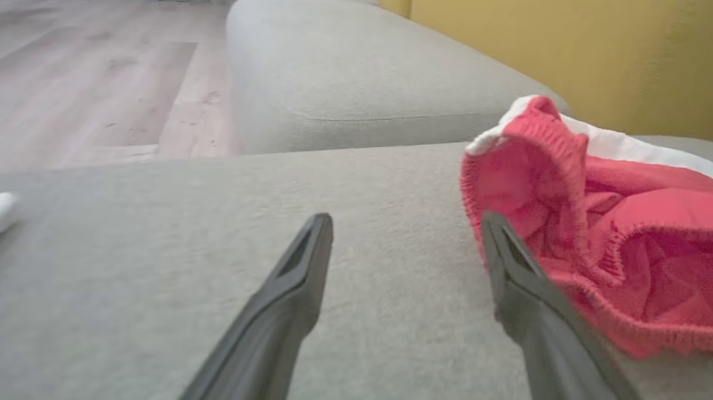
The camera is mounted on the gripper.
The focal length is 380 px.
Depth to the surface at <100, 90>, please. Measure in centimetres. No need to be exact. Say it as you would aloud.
One hundred forty-one centimetres
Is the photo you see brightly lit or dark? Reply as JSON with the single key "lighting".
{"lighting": "brightly lit"}
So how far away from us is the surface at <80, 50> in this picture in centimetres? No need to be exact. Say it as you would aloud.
One hundred seventy-nine centimetres
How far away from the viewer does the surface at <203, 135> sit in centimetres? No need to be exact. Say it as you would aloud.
One hundred eighteen centimetres
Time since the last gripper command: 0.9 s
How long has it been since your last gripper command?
It has been 0.9 s since my last gripper command.
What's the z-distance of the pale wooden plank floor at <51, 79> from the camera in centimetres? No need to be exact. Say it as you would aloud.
One hundred forty-eight centimetres
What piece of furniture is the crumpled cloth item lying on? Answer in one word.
Sofa
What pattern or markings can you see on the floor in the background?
The floor has a wood-grain plank pattern with seams between the boards.
